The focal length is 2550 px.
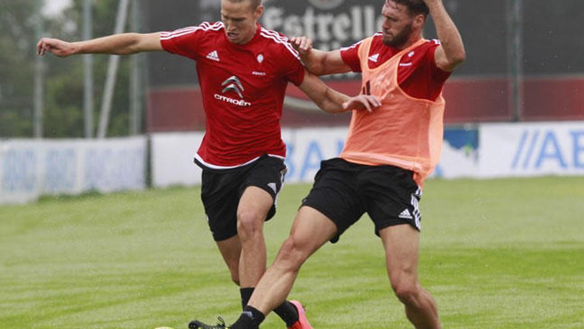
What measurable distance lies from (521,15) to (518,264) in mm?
40356

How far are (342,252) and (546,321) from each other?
12.1 metres

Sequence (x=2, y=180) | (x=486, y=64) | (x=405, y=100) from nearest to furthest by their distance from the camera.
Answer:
(x=405, y=100), (x=2, y=180), (x=486, y=64)

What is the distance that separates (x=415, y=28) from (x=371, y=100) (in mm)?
578

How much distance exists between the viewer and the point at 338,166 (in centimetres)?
1543

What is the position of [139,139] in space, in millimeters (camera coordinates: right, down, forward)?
(-3905, -647, 65375)

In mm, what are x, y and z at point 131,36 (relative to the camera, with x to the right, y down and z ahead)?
(-1056, -841, 16734)

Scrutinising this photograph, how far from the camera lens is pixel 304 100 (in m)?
66.4

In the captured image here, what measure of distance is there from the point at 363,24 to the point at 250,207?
51.8 meters

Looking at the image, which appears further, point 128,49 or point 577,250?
point 577,250

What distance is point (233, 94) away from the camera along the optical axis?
16594 millimetres

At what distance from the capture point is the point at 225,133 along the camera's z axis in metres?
16.8

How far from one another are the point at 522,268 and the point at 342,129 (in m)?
36.3

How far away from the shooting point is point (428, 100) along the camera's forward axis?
1516 cm

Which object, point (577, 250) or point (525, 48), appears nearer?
point (577, 250)

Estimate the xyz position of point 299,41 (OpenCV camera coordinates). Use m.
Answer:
(0.05, -0.79, 16.37)

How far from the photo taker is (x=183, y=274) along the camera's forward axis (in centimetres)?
2716

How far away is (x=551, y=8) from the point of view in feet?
216

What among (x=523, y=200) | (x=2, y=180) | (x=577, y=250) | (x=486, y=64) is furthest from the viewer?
(x=486, y=64)

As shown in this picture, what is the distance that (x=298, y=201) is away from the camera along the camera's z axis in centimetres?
4812

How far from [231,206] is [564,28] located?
162ft

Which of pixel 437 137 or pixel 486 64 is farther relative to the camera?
pixel 486 64

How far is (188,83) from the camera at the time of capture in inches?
2712
